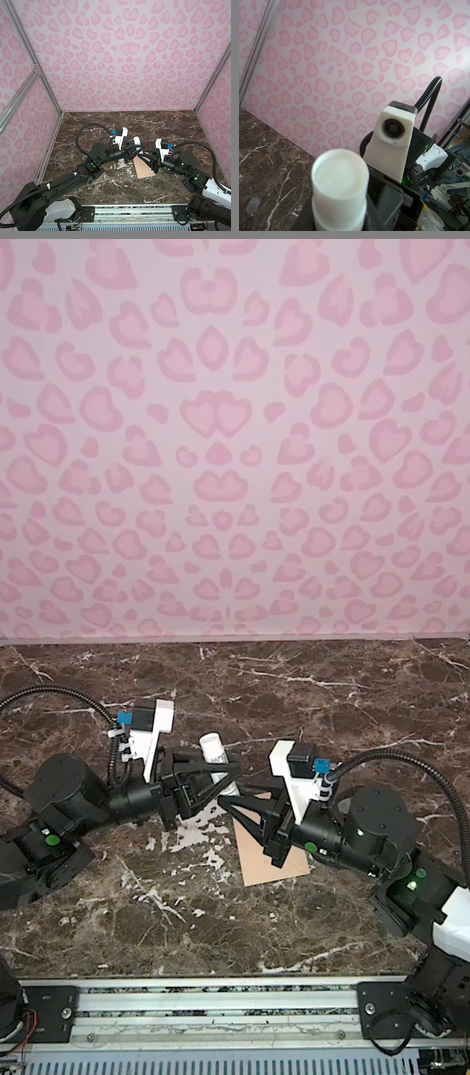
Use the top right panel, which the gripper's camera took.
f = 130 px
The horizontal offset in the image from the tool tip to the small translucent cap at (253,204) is 1.8 inches left.
